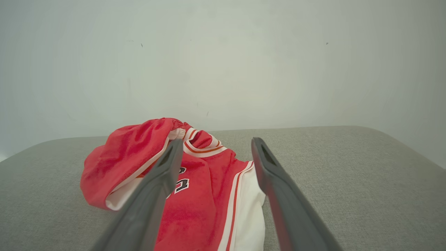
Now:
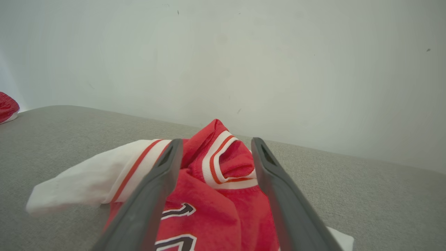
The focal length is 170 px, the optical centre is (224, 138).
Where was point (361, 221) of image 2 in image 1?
[285, 159]
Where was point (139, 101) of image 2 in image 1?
[121, 123]
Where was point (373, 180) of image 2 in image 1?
[298, 138]
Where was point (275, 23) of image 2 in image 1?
[217, 44]
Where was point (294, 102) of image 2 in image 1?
[246, 98]
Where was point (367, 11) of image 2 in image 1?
[278, 26]
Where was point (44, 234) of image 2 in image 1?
[94, 210]
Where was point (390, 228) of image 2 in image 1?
[302, 159]
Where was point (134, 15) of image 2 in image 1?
[103, 53]
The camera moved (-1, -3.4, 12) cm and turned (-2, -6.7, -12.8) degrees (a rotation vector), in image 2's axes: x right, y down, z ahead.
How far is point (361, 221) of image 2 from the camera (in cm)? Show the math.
Same point in image 1: (285, 159)
Lens distortion: too large to triangulate
Depth by eye: about 17.7 cm
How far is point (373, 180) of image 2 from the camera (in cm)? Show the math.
Same point in image 1: (298, 138)
Lens distortion: too large to triangulate
Depth by eye: about 24.3 cm
